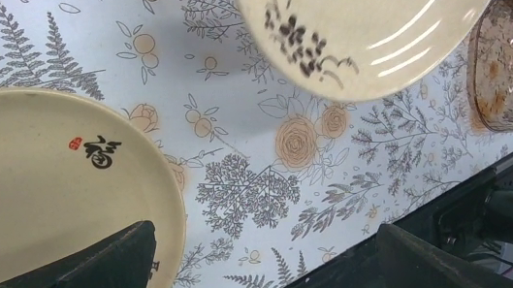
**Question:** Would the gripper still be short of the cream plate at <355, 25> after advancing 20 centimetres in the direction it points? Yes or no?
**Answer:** no

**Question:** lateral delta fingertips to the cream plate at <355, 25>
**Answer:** right 4.4 centimetres

